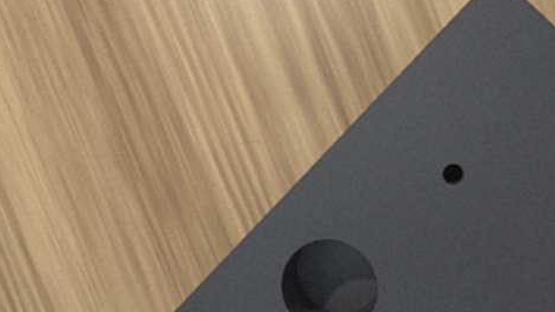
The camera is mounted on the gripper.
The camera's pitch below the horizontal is 75°.
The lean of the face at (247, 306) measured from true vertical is 90°.
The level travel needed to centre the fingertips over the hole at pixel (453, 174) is 7 centimetres.
